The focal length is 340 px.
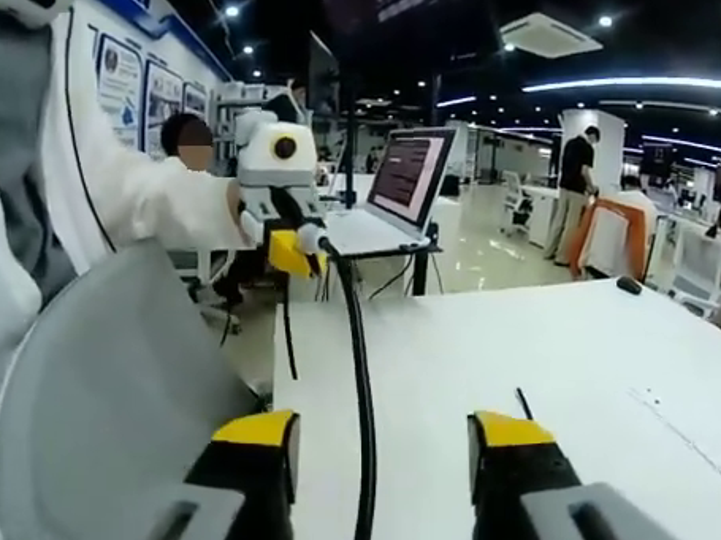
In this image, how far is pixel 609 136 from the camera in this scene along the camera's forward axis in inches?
176.04

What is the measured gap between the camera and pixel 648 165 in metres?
2.382

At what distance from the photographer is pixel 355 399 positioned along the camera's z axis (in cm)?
45.2

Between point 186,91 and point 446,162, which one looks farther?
point 186,91

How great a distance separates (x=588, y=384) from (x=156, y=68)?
3173 millimetres

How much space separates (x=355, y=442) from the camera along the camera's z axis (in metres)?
0.377

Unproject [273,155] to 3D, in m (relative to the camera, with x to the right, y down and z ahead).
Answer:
(-0.085, -0.109, 0.300)

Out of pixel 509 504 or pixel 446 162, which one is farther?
pixel 446 162

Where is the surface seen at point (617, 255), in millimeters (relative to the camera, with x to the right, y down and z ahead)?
(1977, -108, 2028)

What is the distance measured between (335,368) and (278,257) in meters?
0.313

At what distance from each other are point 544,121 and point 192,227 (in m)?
6.235

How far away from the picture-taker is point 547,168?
197.74 inches

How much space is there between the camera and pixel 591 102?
439.9 centimetres

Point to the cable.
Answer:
(365, 410)

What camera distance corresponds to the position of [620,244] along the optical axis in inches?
77.88

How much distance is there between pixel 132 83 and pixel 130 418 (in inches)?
97.68

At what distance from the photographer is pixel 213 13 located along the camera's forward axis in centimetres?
249.5

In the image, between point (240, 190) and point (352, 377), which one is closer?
point (240, 190)
